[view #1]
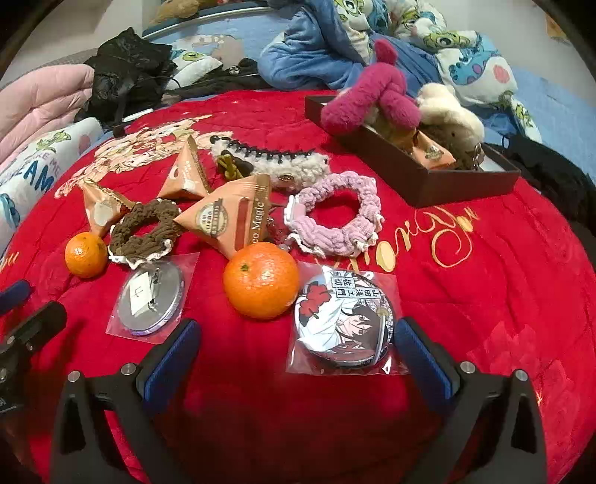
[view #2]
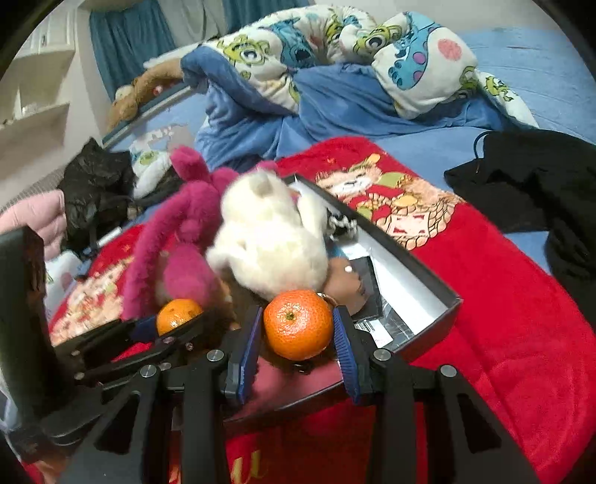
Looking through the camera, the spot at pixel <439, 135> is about 46 cm away.
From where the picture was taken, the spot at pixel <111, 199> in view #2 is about 75 cm away.
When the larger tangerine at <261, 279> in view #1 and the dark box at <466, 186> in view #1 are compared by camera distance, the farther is the dark box.
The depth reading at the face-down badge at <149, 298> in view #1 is 12 cm.
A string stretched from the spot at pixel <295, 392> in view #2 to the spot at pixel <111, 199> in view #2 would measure 108 cm.
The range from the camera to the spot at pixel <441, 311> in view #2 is 12 cm.
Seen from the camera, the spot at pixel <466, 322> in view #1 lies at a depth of 10 cm.
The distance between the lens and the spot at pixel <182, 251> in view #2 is 18 cm.
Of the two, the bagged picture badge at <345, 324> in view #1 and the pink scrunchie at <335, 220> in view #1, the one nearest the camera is the bagged picture badge.
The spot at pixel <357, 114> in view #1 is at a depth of 20 cm.
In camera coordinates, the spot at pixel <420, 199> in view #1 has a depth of 17 cm.
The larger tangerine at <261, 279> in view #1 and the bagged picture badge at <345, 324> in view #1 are 5 cm apart.
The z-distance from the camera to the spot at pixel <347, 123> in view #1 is 20 cm.
